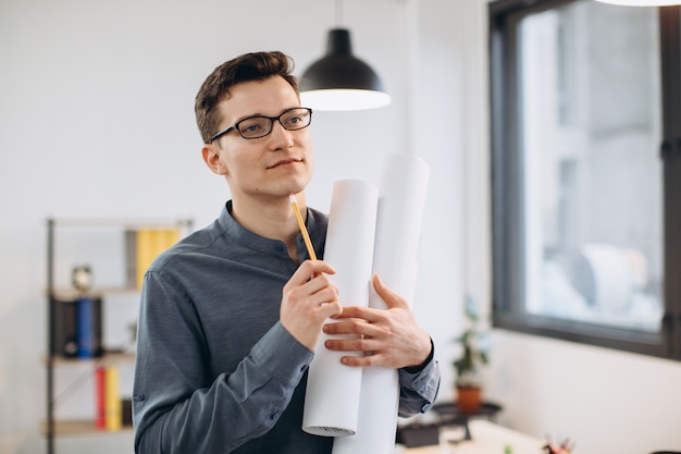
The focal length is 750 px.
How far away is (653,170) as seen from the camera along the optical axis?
343cm

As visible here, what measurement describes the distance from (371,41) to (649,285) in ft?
6.76

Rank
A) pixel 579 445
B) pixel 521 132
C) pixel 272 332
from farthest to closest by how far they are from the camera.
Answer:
pixel 521 132 → pixel 579 445 → pixel 272 332

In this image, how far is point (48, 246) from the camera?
3689 millimetres

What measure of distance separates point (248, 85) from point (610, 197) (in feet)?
9.10

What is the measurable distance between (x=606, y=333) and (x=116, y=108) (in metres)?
2.68

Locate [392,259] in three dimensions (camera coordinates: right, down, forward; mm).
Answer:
(94, 60, 1361)

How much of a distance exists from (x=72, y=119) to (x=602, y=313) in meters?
2.84

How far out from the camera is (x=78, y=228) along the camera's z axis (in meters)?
3.85

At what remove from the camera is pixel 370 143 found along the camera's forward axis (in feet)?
14.3

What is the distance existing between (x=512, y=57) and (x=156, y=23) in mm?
1957

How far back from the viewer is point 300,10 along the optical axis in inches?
166

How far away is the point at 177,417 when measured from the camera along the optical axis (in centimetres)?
120

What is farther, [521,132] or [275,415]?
[521,132]

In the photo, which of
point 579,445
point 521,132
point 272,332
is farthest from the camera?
point 521,132

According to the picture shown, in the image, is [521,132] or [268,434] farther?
[521,132]

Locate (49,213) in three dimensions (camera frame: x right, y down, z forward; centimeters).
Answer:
(-147, -7, 378)

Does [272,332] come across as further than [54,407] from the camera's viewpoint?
No

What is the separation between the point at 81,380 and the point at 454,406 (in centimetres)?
198

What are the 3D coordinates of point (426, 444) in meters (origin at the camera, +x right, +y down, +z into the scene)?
(0.29, 0.74, 2.54)

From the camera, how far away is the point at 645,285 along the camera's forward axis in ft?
11.4

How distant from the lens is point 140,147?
3914 mm

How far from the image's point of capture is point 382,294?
131 cm
